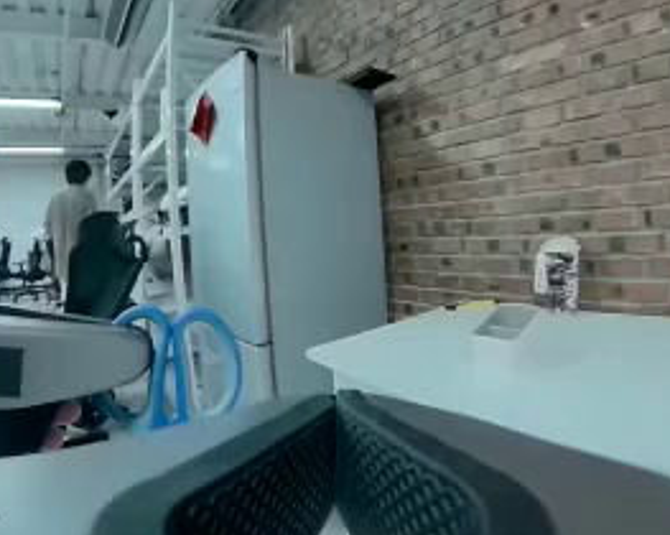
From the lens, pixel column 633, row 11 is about 25.6 inches away.
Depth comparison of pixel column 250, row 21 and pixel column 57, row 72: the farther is pixel column 57, row 72.
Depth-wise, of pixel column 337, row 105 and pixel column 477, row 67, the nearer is pixel column 477, row 67.
